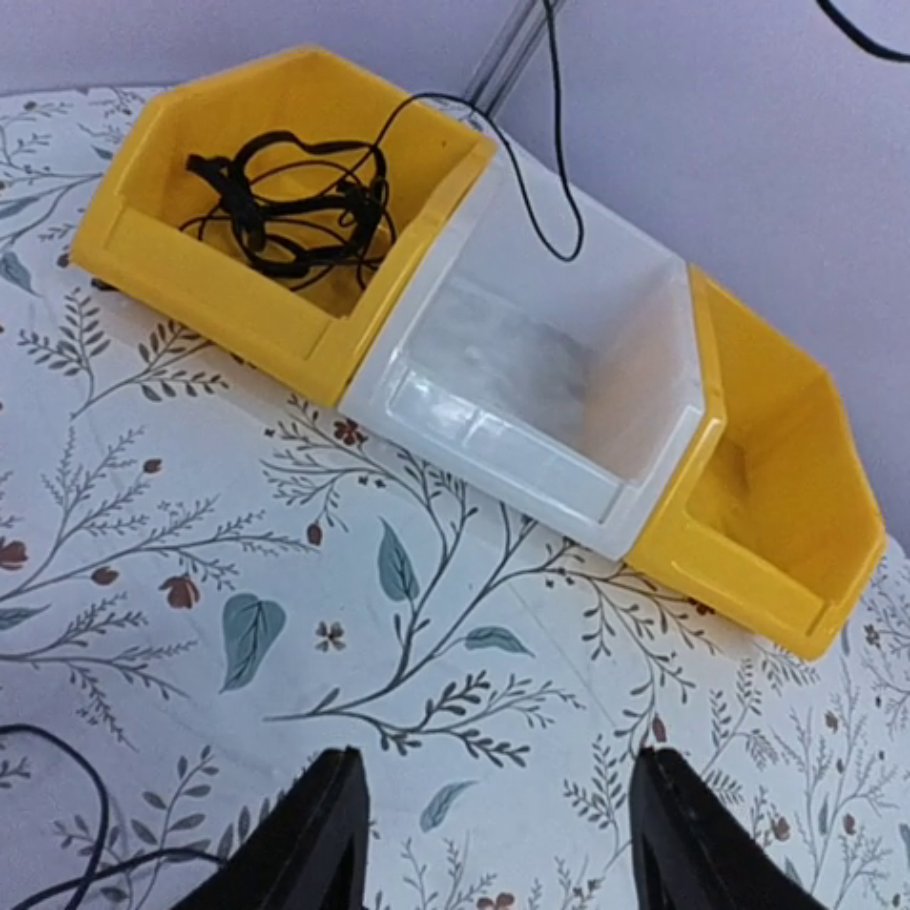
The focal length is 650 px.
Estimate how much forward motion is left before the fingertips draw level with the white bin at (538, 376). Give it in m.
Around 0.259 meters forward.
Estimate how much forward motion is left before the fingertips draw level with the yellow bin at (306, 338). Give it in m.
Around 0.148 meters forward.
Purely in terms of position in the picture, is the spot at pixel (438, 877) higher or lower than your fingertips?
The spot at pixel (438, 877) is lower in the picture.
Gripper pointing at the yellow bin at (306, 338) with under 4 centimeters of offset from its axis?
no
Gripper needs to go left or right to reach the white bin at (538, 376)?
Right.
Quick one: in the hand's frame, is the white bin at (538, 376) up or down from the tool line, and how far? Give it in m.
Shift 0.024 meters down.
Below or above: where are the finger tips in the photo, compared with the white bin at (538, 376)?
The finger tips appear below the white bin at (538, 376) in the photo.
